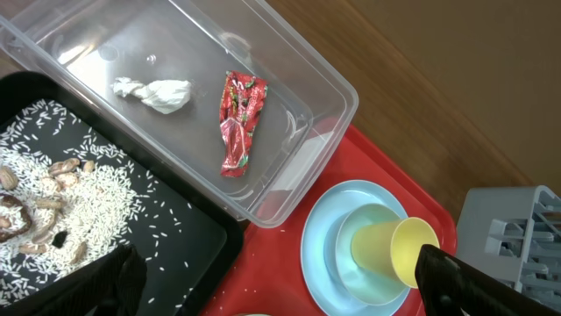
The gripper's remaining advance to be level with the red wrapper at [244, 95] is 0.286 m.
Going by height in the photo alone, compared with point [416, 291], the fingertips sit higher.
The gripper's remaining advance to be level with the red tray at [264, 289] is 0.161 m.
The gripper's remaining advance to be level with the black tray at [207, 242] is 0.175 m.
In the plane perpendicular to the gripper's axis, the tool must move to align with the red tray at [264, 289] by 0.020 m to the left and 0.212 m down.
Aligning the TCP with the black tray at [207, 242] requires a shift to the left.
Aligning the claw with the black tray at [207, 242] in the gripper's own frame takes 0.083 m to the left and 0.153 m down.
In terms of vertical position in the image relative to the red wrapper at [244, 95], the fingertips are further down.
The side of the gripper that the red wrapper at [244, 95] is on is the left.
